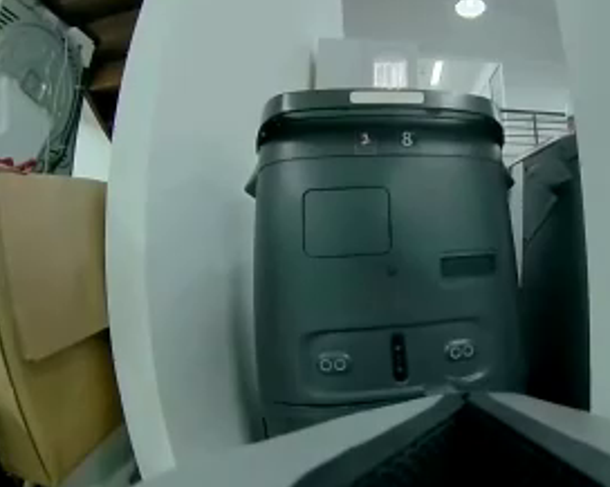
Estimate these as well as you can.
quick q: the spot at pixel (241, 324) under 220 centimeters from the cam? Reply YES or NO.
YES
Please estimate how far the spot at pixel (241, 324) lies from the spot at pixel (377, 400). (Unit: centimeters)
~44.9 centimeters
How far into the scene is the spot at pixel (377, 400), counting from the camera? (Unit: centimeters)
~57.7 centimeters
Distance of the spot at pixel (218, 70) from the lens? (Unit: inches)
~32.1 inches
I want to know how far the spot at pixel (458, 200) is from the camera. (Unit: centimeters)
~57.4 centimeters
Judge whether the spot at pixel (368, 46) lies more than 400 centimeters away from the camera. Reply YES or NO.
NO
